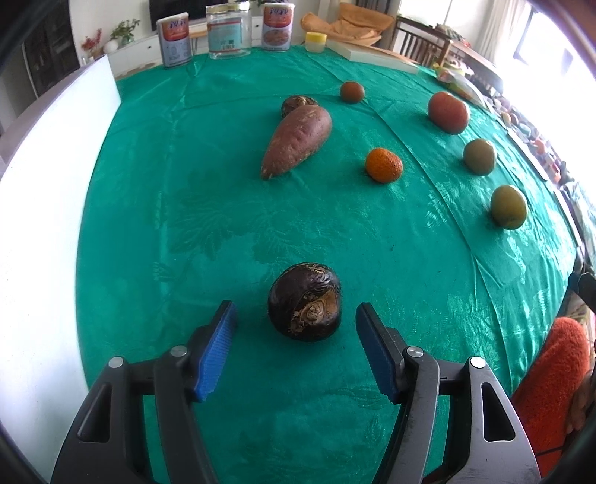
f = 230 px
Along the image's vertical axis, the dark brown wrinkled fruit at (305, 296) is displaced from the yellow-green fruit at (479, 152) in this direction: down.
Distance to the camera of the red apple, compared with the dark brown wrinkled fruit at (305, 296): farther.
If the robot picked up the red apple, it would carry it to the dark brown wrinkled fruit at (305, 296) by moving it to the left in the frame.
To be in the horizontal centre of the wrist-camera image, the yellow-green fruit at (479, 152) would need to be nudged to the left.
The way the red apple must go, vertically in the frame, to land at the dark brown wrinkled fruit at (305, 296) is down.
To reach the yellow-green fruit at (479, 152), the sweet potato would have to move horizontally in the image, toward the right.
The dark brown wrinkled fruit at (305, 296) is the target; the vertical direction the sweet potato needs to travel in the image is down.
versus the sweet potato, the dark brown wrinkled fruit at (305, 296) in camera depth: closer
